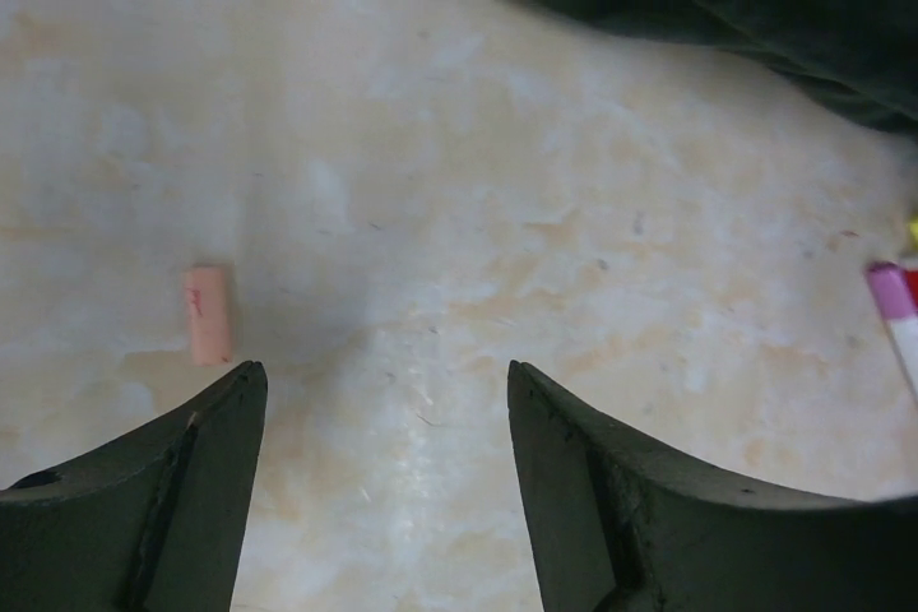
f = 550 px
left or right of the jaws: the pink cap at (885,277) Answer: right
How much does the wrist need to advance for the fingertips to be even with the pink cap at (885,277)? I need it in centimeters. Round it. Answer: approx. 11 cm
